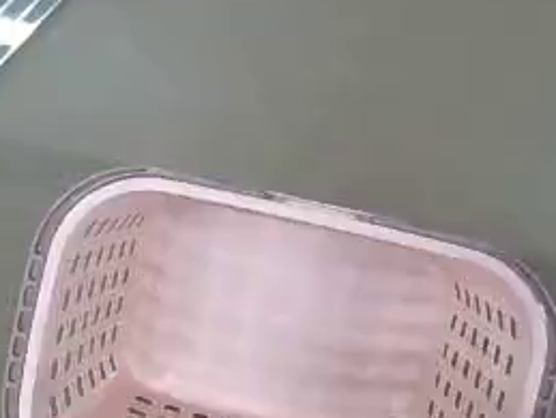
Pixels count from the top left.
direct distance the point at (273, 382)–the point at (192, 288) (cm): 9.5
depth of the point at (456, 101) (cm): 62.3
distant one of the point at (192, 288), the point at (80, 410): point at (192, 288)
